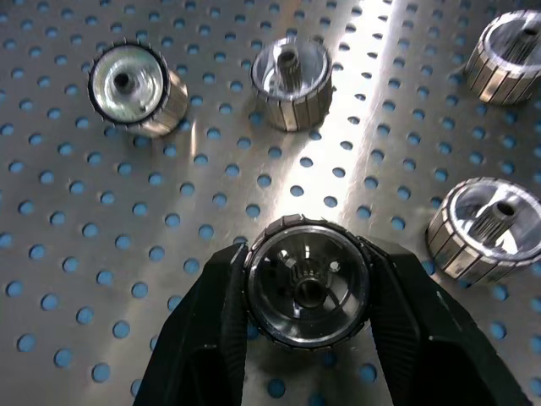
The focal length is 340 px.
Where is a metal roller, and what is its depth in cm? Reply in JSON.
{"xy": [483, 234], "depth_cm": 11.8}
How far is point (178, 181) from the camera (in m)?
0.15
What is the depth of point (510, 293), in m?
0.13
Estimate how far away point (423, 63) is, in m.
0.17
